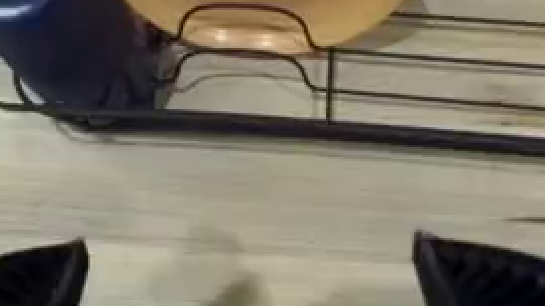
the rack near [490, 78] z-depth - 46.5 cm.
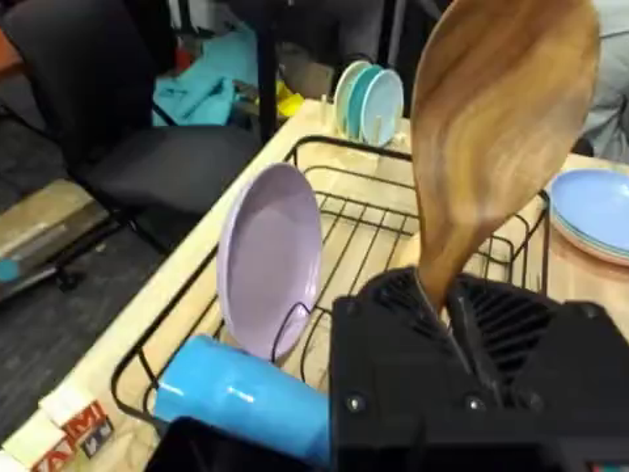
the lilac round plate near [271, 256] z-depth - 45.9 cm.
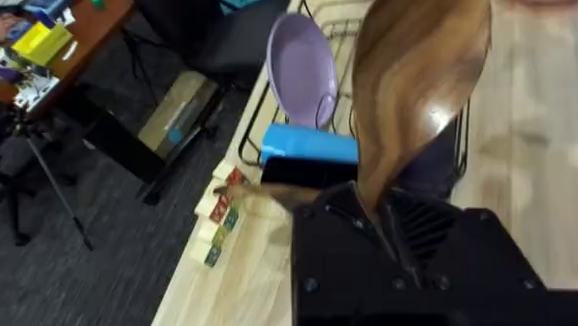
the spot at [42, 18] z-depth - 141.6 cm.
